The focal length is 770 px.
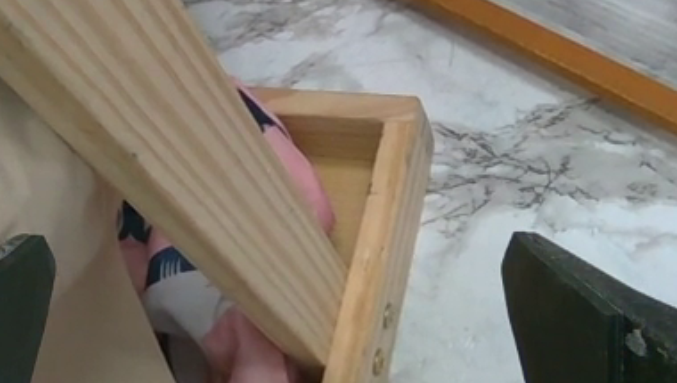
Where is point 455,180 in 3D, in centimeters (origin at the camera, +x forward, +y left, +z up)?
(42.4, -6.3, 0.6)

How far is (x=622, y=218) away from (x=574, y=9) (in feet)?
0.436

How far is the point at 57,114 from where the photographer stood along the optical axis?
171 mm

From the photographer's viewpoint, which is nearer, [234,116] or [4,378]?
[4,378]

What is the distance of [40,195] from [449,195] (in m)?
0.279

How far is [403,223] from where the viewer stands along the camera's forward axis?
0.388m

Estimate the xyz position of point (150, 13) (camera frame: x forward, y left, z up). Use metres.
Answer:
(0.191, 0.048, 0.045)

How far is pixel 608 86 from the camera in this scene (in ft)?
1.326

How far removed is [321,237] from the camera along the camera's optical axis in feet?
1.082

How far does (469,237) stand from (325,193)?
0.079 m

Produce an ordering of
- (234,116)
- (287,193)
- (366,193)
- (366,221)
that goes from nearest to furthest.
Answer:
1. (234,116)
2. (287,193)
3. (366,221)
4. (366,193)

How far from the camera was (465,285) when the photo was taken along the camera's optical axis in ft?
1.303

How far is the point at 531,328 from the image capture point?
0.135m

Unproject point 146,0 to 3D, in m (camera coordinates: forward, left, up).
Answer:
(0.188, 0.048, 0.047)

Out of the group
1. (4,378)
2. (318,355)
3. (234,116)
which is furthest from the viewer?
(318,355)

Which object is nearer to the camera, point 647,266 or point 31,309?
point 31,309

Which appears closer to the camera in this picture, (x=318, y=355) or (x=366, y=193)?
(x=318, y=355)

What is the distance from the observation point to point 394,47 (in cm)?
47.4

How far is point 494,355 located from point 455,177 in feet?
0.325

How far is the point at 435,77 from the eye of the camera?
457 millimetres

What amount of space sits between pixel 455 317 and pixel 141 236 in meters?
0.169

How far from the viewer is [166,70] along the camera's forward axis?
0.202 metres

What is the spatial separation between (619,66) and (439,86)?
10.0 cm
